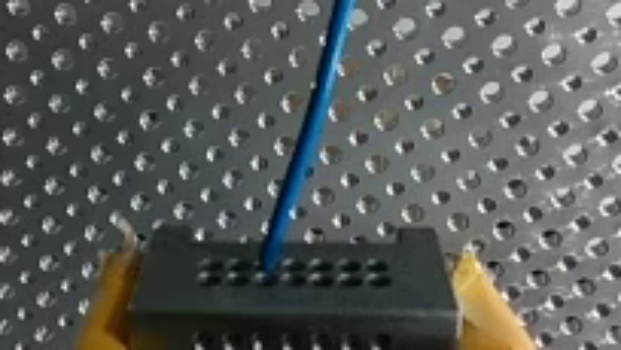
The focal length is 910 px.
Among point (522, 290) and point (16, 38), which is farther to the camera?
point (522, 290)

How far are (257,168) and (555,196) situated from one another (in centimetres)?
12.9

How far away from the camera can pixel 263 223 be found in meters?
0.412

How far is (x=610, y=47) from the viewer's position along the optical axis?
14.50 inches

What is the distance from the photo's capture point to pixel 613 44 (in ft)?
1.207

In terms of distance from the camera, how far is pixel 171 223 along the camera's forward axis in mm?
414

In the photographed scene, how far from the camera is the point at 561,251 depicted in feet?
1.328

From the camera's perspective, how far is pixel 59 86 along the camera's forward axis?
39.2cm

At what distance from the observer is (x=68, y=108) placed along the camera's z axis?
1.297ft

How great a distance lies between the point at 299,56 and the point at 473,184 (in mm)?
93

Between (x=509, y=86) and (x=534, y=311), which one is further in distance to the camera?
(x=534, y=311)

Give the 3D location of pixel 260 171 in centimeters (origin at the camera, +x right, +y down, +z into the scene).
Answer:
(-2.2, -0.1, 40.0)

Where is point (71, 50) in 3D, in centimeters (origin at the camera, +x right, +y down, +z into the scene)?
(-10.1, -5.3, 38.5)

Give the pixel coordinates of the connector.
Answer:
[293,293]

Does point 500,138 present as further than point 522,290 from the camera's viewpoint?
No

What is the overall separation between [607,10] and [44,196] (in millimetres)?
254

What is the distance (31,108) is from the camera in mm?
396

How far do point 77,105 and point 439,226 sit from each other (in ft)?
0.548
